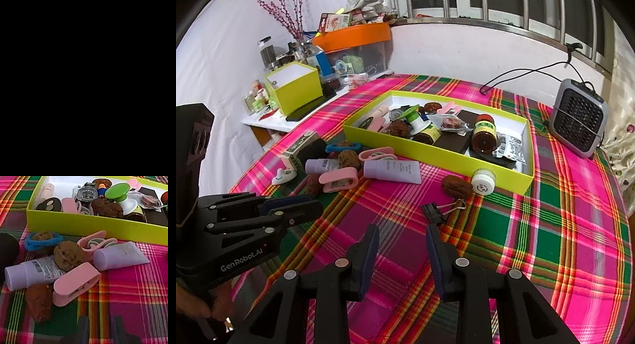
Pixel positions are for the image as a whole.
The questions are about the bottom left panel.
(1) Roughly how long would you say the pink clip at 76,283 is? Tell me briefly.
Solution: Roughly 47 mm at its longest.
